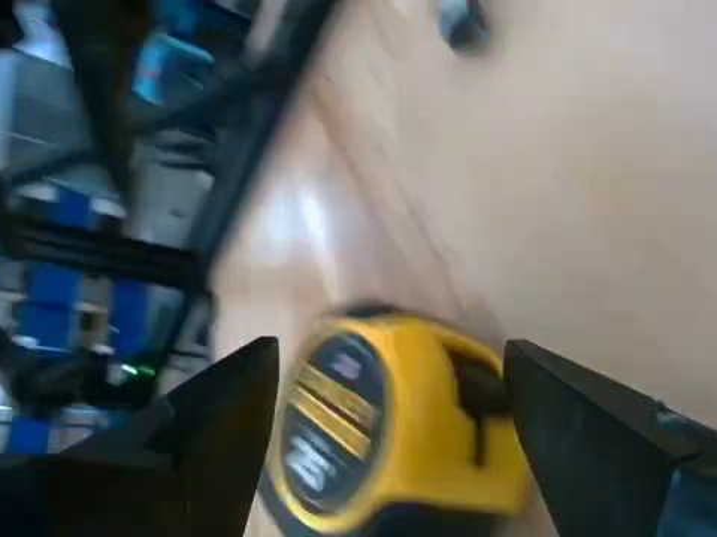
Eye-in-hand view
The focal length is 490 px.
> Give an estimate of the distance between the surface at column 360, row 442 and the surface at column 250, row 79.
Approx. 318 mm
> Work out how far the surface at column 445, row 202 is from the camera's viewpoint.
Approx. 205 mm
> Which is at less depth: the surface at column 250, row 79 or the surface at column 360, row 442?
The surface at column 360, row 442
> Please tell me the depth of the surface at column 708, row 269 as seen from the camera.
Approx. 117 mm
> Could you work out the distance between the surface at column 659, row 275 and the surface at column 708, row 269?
Approx. 11 mm
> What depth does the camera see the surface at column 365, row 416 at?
Approx. 128 mm
